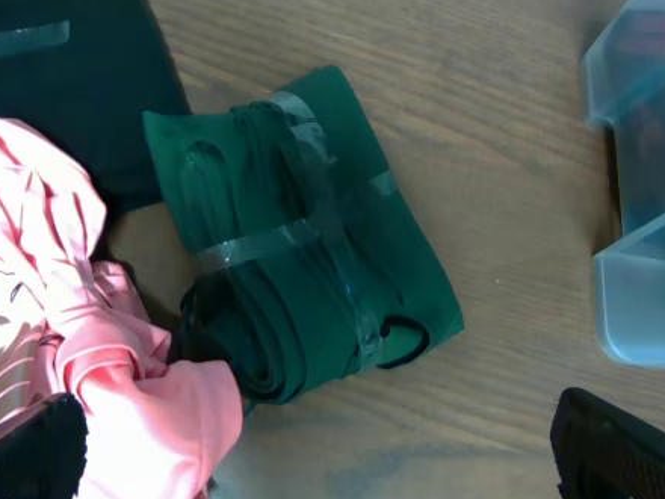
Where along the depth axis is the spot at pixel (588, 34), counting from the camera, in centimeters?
39.0 cm
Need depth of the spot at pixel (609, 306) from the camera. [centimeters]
31.3 cm
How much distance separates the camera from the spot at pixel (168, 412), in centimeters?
20.1 cm
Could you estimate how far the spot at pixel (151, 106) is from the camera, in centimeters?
27.1 cm
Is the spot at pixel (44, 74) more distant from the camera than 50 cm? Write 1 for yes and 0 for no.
0
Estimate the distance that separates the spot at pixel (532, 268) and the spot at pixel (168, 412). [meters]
0.238 m
